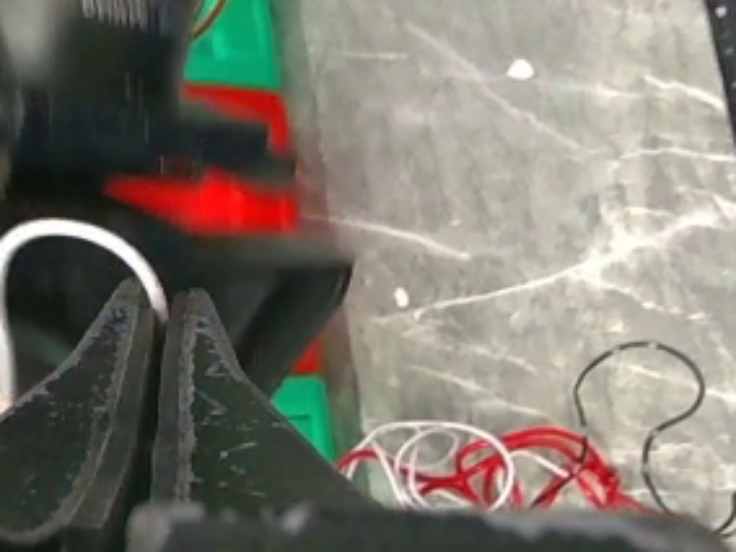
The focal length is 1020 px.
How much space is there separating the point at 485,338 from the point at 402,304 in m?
0.04

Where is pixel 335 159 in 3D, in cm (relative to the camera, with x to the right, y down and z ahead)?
(-1.5, -5.2, 44.8)

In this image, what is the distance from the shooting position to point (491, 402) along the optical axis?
16.26 inches

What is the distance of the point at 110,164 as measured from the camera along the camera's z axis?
0.593ft

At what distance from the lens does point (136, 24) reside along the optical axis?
0.18m

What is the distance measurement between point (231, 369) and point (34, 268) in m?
0.07

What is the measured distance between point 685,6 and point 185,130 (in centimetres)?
28.3

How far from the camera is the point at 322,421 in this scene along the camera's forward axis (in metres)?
0.40

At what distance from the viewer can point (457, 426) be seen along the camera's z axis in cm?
39.3

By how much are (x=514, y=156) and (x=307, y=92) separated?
99 mm

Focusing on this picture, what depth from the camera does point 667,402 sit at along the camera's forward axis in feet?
1.29

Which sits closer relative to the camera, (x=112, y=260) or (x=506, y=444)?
(x=112, y=260)

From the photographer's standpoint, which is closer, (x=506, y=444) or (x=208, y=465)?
(x=208, y=465)

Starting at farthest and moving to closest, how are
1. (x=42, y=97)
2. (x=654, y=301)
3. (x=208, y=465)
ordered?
(x=654, y=301) → (x=42, y=97) → (x=208, y=465)

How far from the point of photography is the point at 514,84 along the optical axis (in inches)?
16.91

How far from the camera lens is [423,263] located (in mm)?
430

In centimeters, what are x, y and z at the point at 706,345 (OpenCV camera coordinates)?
(12.1, 2.4, 39.3)
